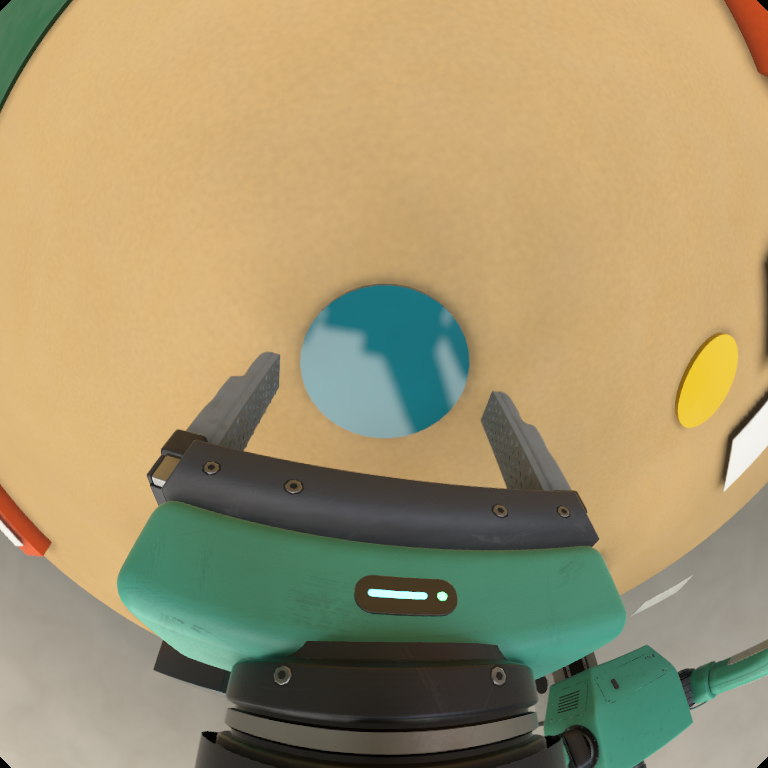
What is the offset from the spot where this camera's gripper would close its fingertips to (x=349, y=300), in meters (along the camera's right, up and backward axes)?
(-0.019, 0.047, -0.002)

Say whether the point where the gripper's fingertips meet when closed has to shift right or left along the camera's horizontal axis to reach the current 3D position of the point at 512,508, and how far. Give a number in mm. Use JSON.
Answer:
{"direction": "right", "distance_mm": 32}

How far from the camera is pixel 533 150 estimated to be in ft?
0.42

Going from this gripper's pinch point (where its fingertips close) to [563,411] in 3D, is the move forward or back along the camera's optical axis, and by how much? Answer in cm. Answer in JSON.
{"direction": "forward", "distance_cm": 4.3}

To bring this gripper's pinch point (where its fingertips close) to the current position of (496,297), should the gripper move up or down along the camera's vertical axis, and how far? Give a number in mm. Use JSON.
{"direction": "up", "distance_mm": 51}

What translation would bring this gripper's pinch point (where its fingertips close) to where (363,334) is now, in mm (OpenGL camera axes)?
(-12, 30, -12)

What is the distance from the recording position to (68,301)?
162 millimetres

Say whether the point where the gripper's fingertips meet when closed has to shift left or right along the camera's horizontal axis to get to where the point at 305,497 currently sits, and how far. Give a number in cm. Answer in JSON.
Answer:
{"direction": "left", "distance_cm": 1.8}

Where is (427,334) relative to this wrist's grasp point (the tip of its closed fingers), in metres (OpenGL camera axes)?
(0.023, 0.030, -0.012)

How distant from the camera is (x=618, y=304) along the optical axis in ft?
0.55

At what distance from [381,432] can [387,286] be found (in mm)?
94

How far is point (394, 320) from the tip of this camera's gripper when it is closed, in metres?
0.04

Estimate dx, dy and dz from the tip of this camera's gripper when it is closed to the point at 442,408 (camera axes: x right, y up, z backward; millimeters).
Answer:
(36, -13, -35)

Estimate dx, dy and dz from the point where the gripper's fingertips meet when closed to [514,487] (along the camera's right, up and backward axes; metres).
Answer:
(0.053, -0.040, 0.043)

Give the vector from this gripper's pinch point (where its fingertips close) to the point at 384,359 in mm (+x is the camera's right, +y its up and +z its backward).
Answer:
(-1, 16, -19)

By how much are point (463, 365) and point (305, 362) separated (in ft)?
0.30

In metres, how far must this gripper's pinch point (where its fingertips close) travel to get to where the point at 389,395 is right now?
0.03

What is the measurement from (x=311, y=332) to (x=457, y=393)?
0.09 meters

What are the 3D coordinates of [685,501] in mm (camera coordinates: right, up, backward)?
(419, -163, -286)

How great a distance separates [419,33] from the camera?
0.314 feet
